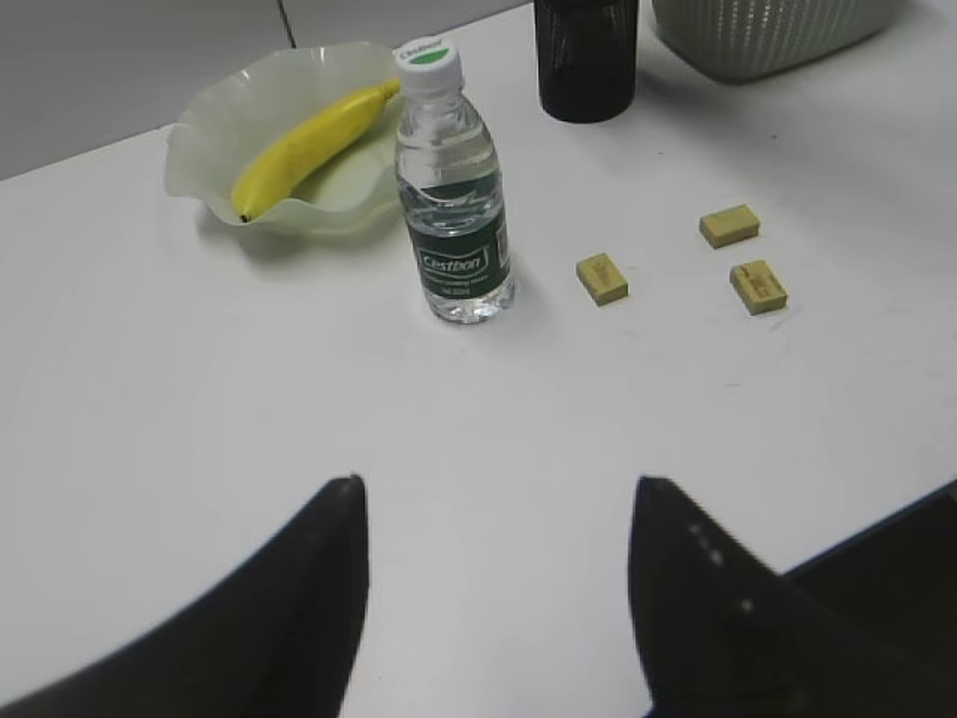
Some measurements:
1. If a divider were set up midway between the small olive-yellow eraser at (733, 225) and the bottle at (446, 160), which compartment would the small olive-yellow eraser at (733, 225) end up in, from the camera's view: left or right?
right
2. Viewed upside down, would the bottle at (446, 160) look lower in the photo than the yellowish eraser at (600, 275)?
yes
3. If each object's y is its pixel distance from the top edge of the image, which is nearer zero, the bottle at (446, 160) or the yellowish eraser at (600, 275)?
the bottle
